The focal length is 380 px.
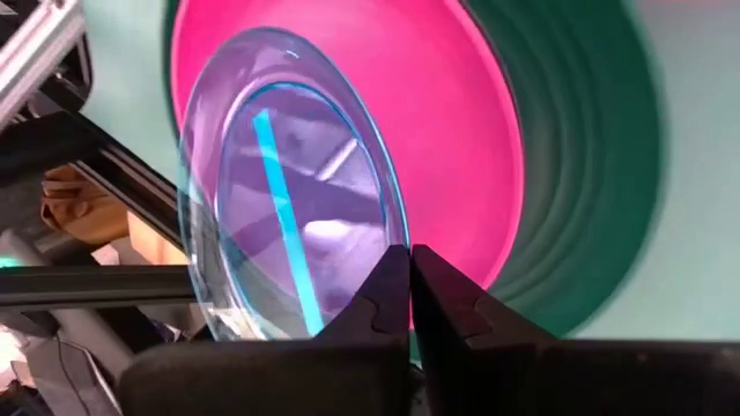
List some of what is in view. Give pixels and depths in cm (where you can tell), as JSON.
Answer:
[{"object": "small translucent cyan plate", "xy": [290, 197]}, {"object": "hot pink plate", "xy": [451, 128], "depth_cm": 16.7}]

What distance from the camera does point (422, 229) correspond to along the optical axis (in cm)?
19.2

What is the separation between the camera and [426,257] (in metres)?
0.10

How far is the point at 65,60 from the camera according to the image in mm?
285

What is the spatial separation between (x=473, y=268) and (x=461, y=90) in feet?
0.27

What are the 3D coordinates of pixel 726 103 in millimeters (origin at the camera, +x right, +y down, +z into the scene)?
(126, -37, 130)

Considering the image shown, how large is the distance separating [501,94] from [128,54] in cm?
26.7

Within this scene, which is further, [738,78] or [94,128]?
[94,128]

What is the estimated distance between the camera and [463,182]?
174 mm

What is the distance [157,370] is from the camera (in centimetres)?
3.5

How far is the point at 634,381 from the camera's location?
1.40 inches

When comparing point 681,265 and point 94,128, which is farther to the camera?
point 94,128

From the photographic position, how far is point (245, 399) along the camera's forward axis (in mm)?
36

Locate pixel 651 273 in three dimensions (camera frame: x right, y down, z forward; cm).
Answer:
(12.8, 2.9, 16.6)

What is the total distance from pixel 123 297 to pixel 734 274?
333 millimetres

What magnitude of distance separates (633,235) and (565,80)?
0.07m

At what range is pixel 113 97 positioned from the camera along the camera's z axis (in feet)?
0.99

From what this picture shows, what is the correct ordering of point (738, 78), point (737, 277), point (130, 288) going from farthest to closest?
point (130, 288), point (737, 277), point (738, 78)
